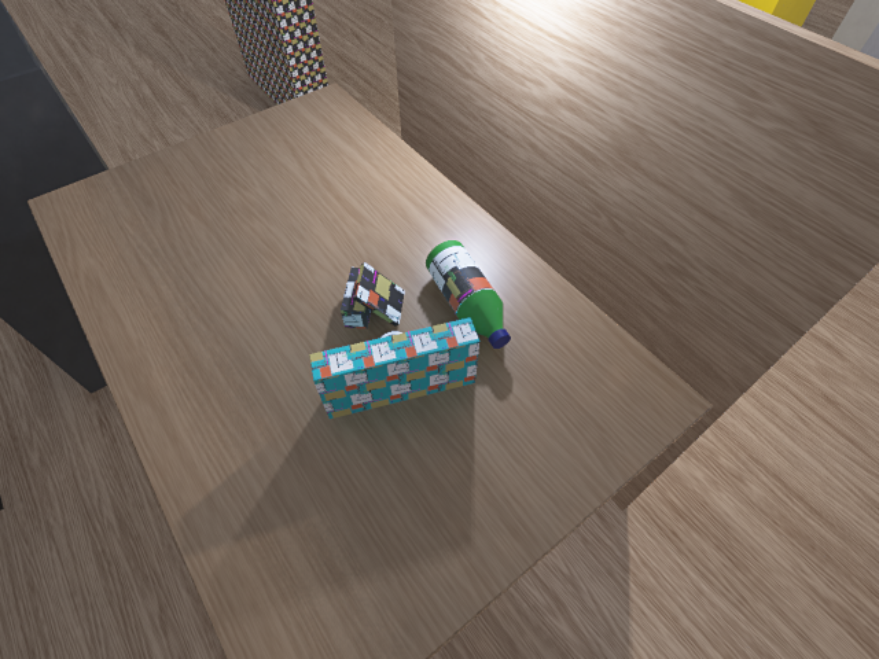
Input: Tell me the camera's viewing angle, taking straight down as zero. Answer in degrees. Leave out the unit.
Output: 35
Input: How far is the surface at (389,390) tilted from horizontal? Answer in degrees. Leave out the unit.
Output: 90
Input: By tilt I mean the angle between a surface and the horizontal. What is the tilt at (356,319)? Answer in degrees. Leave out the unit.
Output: 90
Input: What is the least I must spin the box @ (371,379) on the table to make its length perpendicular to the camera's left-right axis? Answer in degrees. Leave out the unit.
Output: 75
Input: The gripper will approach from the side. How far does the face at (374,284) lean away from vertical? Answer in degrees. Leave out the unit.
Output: 43
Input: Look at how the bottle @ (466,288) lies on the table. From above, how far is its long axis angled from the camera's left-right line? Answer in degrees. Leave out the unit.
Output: 64
